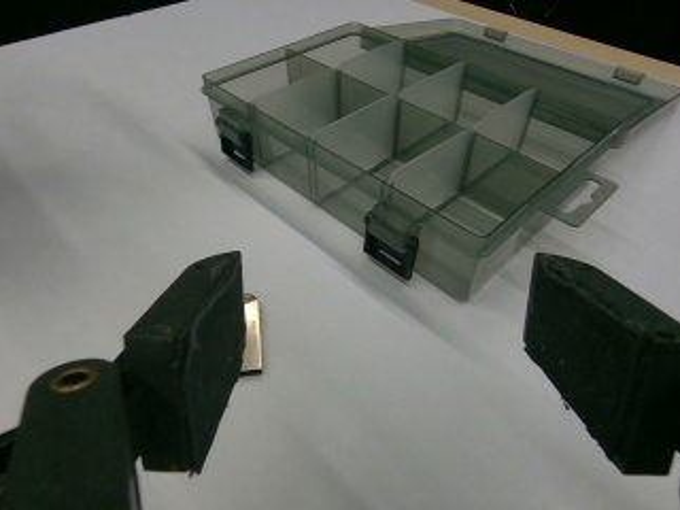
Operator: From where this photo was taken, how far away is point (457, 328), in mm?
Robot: 195 mm
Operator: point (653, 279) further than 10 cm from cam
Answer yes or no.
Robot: Yes
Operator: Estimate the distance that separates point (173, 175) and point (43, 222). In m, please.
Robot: 0.07 m
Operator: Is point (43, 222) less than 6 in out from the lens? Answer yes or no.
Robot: No
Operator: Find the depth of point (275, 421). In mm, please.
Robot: 166 mm
